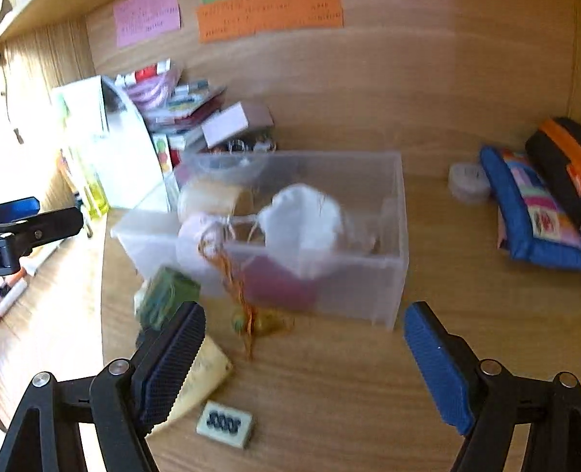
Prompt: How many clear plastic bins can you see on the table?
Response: There is one clear plastic bin.

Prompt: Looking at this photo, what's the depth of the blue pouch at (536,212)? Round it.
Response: 21 cm

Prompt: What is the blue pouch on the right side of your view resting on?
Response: The wooden table

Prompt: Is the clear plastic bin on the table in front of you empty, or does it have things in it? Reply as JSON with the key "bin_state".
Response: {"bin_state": "has things in it"}

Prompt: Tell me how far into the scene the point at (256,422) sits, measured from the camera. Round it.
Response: 17 cm

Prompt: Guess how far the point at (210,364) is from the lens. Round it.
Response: 19 cm

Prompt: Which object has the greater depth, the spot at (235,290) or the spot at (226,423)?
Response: the spot at (235,290)

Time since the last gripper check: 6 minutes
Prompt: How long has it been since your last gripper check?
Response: 6 minutes

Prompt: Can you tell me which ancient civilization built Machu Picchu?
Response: The Inca

